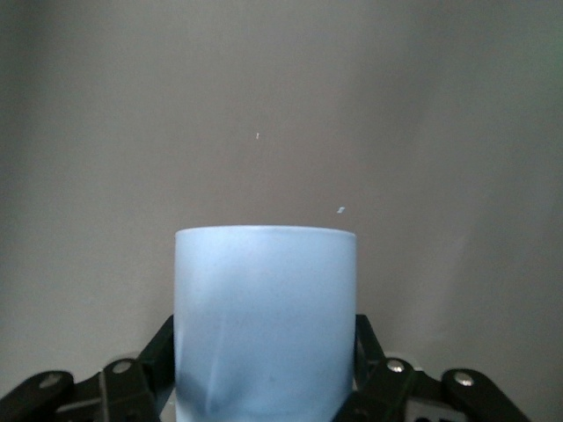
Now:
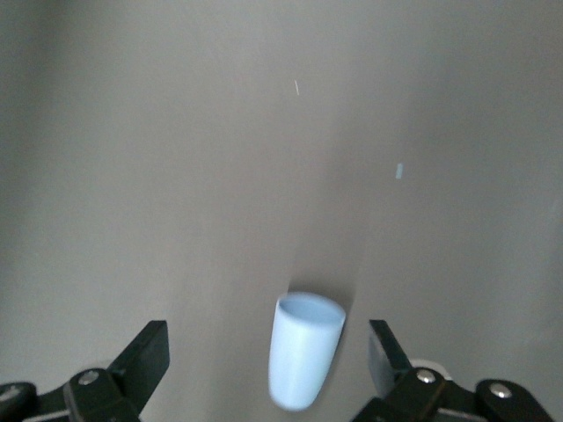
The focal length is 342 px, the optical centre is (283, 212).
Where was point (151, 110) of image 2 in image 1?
[127, 148]
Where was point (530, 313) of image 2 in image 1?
[435, 318]
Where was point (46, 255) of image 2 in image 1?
[39, 271]
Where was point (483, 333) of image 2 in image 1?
[398, 333]
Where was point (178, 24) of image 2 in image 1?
[149, 69]
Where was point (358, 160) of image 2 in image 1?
[308, 198]
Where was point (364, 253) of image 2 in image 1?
hidden
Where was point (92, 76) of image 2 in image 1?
[70, 114]
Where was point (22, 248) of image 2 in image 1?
[16, 265]
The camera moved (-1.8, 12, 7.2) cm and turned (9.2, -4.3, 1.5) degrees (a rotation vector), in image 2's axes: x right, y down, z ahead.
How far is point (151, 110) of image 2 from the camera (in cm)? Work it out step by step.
Match in image 1: (127, 148)
Lens distortion: small
Corrected for the turn = (127, 148) rotated by (-9.2, 4.3, -1.5) degrees = (158, 208)
Disparity in y = 208 - 110 = 98 px
Pixels from centre = 208 - 212 = -4 px
Depth = (focal length * move down - pixels from centre * move ahead) / disparity = (342 * 12 - (-4) * 7.2) / 98 = (4104 - (-28.8)) / 98 = 4132.8 / 98 = 42.2 cm
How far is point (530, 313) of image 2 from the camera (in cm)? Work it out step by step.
Match in image 1: (435, 318)
Lens distortion: small
Corrected for the turn = (435, 318) rotated by (-9.2, 4.3, -1.5) degrees = (482, 383)
Disparity in y = 383 - 313 = 70 px
Pixels from centre = 383 - 212 = 171 px
Depth = (focal length * move down - pixels from centre * move ahead) / disparity = (342 * 12 - 171 * 7.2) / 70 = (4104 - 1231.2) / 70 = 2872.8 / 70 = 41.0 cm
